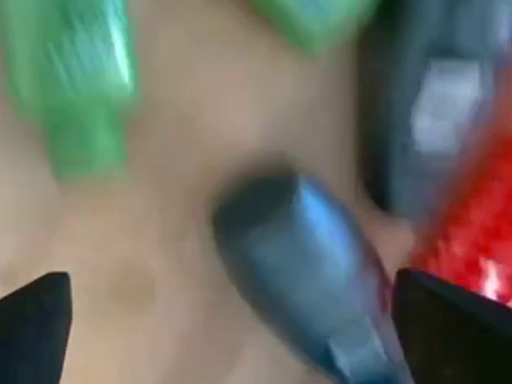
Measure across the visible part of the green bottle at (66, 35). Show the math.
Actual size ≈ 3.3 cm
Endpoints: (1, 46), (128, 25)
Size in the image = sqrt((128 - 1)^2 + (46 - 25)^2) = 129 px
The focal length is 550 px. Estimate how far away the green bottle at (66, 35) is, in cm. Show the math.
Depth = focal length * actual size / size in the image = 550 * 3.3 / 129 = 14.1 cm
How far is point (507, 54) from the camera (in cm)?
16.9
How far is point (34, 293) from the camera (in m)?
0.09
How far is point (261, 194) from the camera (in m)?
0.16
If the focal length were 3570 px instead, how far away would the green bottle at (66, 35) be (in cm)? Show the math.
Depth = focal length * actual size / size in the image = 3570 * 3.3 / 129 = 91.3 cm
